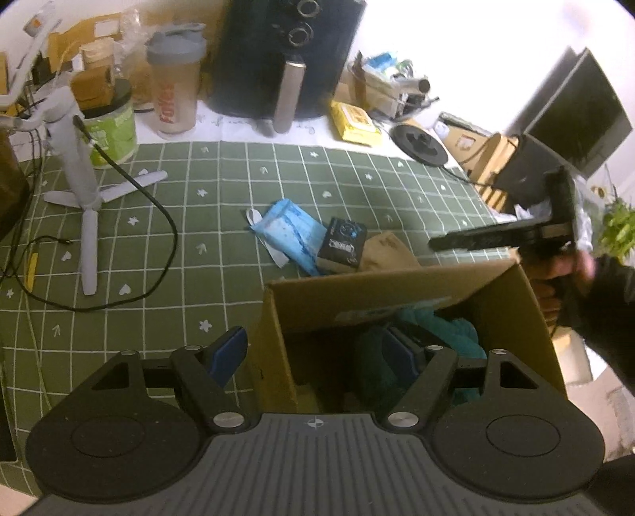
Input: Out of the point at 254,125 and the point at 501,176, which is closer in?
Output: The point at 254,125
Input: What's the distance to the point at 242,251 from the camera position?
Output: 36.5 cm
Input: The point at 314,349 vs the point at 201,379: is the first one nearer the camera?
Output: No
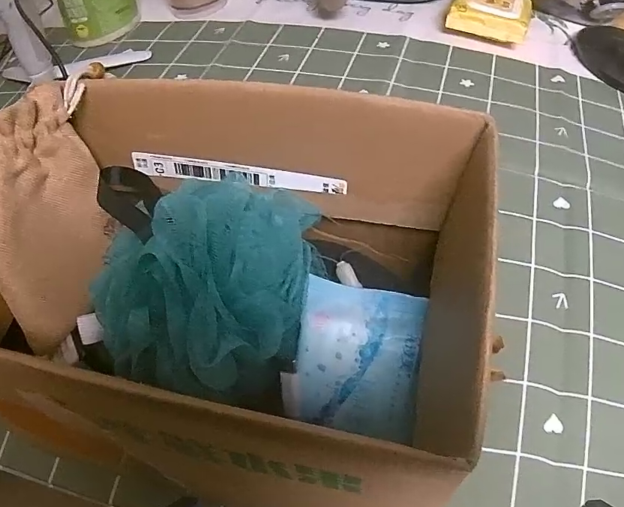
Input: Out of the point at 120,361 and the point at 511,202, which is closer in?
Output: The point at 120,361
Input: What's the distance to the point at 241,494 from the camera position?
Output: 26.6 cm
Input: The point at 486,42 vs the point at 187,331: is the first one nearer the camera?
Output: No
